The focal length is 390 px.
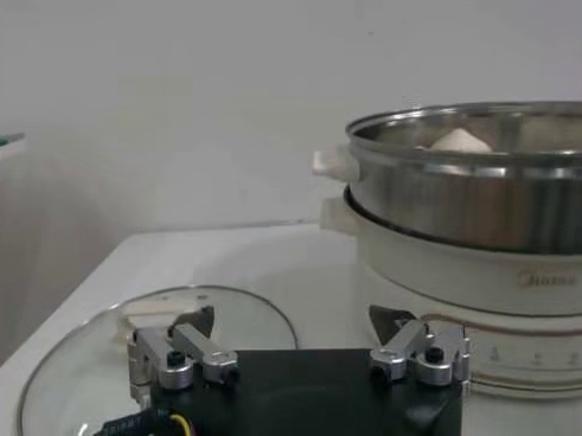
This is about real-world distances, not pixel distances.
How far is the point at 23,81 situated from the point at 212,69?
0.335m

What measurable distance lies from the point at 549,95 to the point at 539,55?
0.068m

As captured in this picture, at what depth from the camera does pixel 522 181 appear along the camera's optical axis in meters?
0.262

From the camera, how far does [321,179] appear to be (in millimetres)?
717

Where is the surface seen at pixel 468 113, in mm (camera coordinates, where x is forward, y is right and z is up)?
(490, 219, 129)

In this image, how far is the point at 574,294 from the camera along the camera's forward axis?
28.8 centimetres

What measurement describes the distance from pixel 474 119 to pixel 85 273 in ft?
2.488

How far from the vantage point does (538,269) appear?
0.281m

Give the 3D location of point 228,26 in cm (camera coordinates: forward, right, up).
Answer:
(62.4, -10.2, 30.8)

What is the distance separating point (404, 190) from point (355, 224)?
0.270 ft

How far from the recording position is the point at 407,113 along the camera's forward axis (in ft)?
1.605

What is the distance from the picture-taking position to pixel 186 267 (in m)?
0.615

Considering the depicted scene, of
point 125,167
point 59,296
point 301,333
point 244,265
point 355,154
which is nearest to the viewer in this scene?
point 355,154

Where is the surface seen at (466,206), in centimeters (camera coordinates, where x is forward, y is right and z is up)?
(28.4, 12.5, 0.8)

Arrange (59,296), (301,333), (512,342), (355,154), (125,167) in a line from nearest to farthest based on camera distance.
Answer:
1. (512,342)
2. (355,154)
3. (301,333)
4. (125,167)
5. (59,296)

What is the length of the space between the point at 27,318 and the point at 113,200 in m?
0.365

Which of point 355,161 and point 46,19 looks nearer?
point 355,161

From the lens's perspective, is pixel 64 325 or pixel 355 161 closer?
pixel 355 161

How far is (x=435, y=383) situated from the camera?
0.149 m

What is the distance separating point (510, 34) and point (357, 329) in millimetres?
527

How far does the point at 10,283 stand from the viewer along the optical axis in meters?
0.799

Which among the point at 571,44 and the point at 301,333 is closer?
the point at 301,333

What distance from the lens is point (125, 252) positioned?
2.223 ft
